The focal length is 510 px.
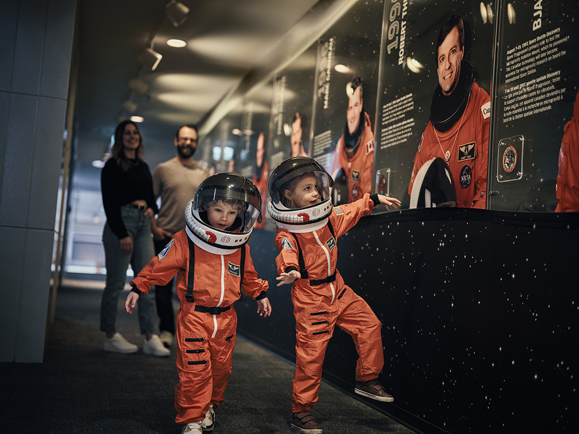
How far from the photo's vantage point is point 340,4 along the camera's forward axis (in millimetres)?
3467

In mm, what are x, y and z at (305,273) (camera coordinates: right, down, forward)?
(71, 254, 2299)

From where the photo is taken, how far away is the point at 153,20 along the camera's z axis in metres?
4.39

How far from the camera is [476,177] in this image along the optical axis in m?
2.00

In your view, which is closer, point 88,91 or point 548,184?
point 548,184

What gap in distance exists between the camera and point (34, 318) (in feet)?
9.94

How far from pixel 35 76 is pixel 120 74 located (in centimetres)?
297

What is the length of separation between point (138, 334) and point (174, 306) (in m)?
2.73

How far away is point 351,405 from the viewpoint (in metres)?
2.64

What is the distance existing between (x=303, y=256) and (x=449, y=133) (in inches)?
32.8

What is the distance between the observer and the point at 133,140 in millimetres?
3622

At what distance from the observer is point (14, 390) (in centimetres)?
240

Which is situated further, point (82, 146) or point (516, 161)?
point (82, 146)

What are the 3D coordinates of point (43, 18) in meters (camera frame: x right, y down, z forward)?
(-1.52, -1.22, 3.13)

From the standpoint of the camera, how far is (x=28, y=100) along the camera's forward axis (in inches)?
122

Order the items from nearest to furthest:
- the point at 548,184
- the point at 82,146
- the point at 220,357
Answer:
the point at 548,184
the point at 220,357
the point at 82,146

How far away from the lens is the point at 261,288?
90.1 inches

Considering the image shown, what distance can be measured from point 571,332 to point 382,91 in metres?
1.66

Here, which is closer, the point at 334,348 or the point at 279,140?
the point at 334,348

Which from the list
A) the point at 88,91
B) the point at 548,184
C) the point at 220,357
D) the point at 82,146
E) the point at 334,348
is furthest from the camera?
the point at 82,146

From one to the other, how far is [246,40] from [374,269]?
2.88 m

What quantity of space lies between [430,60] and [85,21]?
3.39 meters

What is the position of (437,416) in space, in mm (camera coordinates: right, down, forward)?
(625, 840, 2139)
